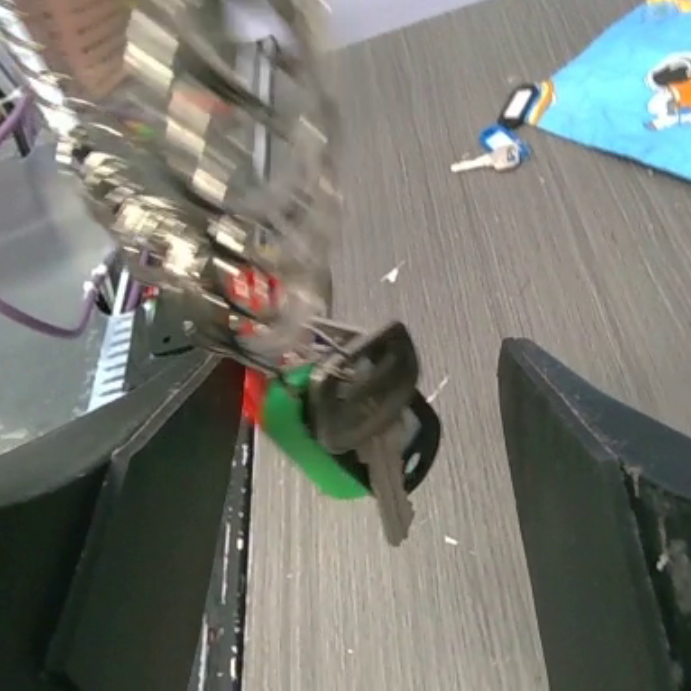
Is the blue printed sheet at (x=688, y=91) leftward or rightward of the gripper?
Right.
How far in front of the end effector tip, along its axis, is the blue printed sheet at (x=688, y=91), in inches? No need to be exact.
About 13 in.
